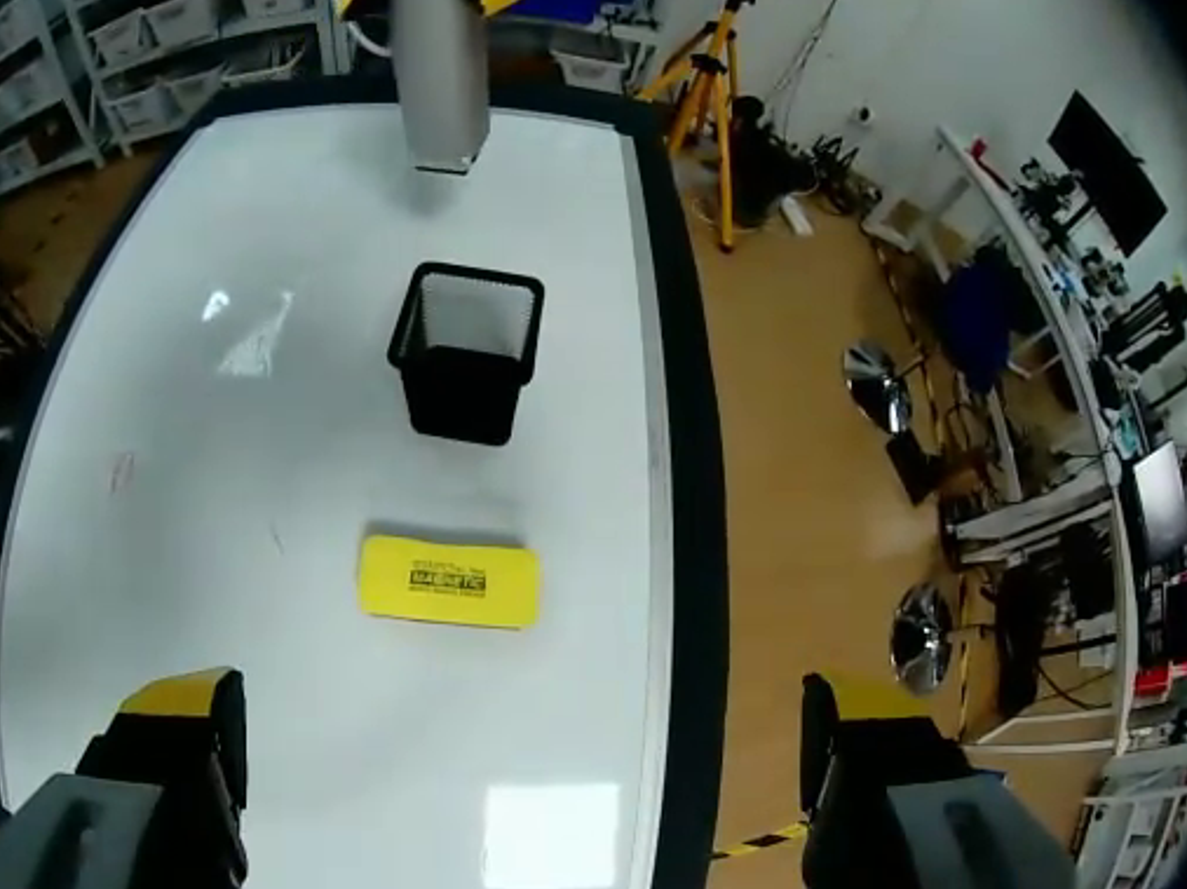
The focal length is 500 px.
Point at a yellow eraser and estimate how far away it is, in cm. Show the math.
Location: (477, 585)
Edges: (359, 574), (536, 591)
Apparent size = √((536 - 359)² + (591 - 574)²) = 178 px
Actual size ≈ 10.8 cm
Depth = focal length × actual size / apparent size = 500 × 10.8 / 178 = 30.3 cm
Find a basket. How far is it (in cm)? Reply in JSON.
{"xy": [460, 350], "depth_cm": 35.0}
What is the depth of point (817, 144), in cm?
187.8
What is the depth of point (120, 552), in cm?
28.6
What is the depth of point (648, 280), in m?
0.422
